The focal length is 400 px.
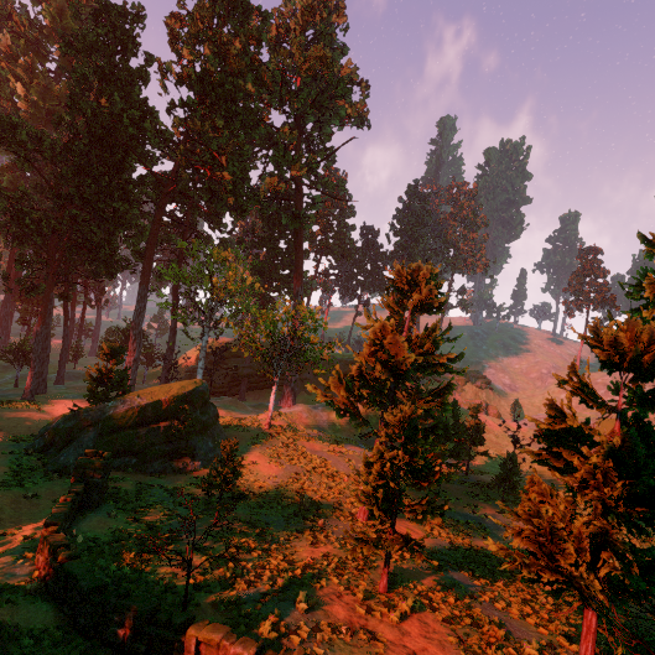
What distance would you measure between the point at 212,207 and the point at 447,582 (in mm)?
45724

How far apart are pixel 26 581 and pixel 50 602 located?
1385 millimetres

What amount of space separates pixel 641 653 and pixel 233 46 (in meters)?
44.8

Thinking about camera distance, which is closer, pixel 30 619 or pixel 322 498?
pixel 30 619

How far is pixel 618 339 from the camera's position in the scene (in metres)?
7.78

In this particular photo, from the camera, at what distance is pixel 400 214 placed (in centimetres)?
6846

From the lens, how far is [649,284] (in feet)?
49.5

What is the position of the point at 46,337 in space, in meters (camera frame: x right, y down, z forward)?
(-24.36, 1.01, 35.72)

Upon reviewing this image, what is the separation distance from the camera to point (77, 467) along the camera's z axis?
52.7 feet

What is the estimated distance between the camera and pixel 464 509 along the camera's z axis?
24296mm

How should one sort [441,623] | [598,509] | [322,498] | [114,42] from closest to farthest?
1. [598,509]
2. [441,623]
3. [322,498]
4. [114,42]

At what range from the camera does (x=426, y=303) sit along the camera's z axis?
2010cm

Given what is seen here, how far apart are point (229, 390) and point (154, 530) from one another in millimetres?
39732

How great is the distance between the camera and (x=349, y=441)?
37.3 meters

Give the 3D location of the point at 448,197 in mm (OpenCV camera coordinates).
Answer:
(23233, -24413, 75972)

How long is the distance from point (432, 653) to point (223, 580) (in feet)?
21.4

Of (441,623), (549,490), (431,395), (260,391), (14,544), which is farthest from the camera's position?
(260,391)

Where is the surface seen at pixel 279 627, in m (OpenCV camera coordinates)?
(-1.20, 7.54, 9.54)

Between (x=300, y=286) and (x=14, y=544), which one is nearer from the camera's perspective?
(x=14, y=544)

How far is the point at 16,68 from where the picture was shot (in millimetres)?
60822

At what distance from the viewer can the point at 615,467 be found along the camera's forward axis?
7.07 metres

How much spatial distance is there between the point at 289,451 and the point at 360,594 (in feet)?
50.9

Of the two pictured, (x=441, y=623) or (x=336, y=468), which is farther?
(x=336, y=468)
